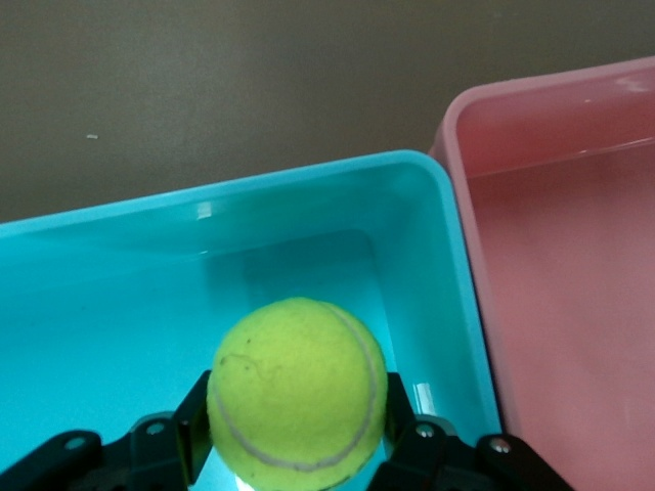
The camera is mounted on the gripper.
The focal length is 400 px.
Taking pixel 607,98 as the closer one, how much farther is pixel 232,292 in metres?
Answer: approx. 0.064 m
Pixel 248,180 and pixel 588,252: how much farther off is the second one in metres?
Answer: approx. 0.109 m
How far does the camera sit from pixel 578,73 in metres?
Answer: approx. 0.132 m
If you stretched a string from pixel 131,433 straight to pixel 481,82, how long would it be in metres?
Answer: approx. 0.244 m
